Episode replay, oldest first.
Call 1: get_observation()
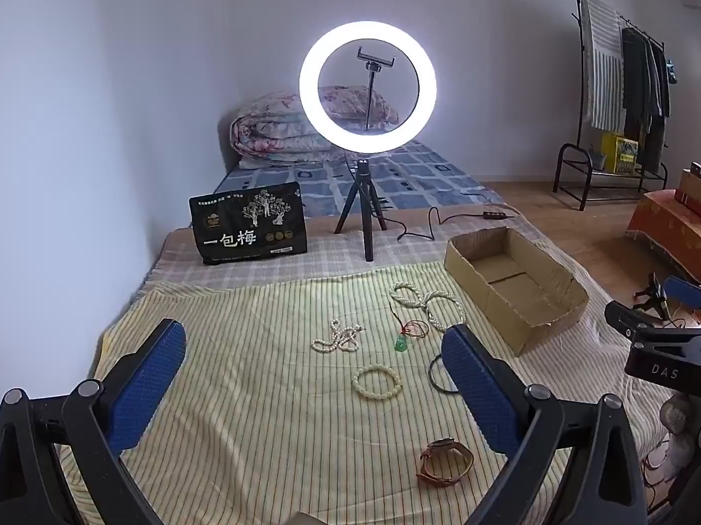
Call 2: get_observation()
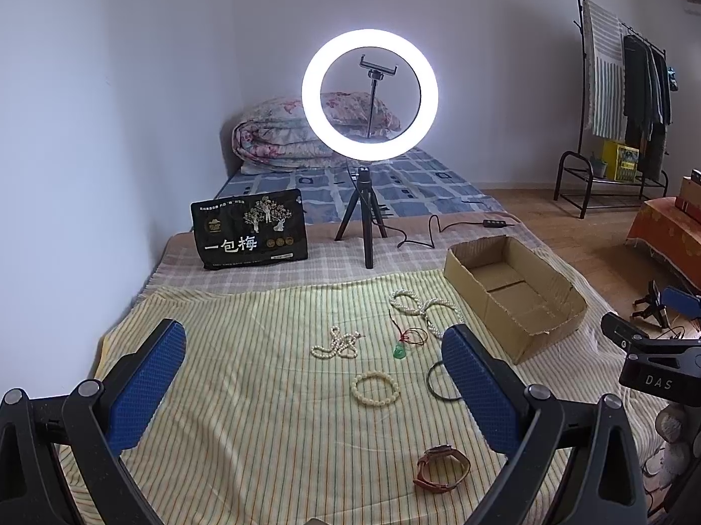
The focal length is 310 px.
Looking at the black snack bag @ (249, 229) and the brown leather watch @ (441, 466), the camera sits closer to the brown leather watch.
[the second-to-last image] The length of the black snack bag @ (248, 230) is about 23.7 centimetres.
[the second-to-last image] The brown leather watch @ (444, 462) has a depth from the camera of 24.8 centimetres.
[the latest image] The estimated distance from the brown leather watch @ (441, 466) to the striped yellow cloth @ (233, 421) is 25.5 centimetres.
